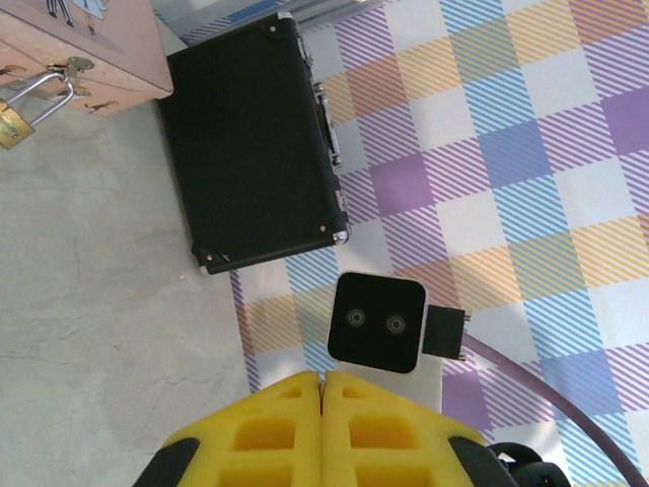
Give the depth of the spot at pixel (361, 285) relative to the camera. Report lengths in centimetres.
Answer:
Maybe 18.5 centimetres.
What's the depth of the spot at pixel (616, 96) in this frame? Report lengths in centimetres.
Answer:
58.3 centimetres.
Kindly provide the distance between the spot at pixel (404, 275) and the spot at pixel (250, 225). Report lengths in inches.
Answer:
Approximately 10.5 inches.
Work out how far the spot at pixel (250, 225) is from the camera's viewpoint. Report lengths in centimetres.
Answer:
Looks like 51.4 centimetres.
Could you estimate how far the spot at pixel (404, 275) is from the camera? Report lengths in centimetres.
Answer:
Depth: 63.9 centimetres.
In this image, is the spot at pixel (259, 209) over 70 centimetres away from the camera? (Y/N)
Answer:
N.
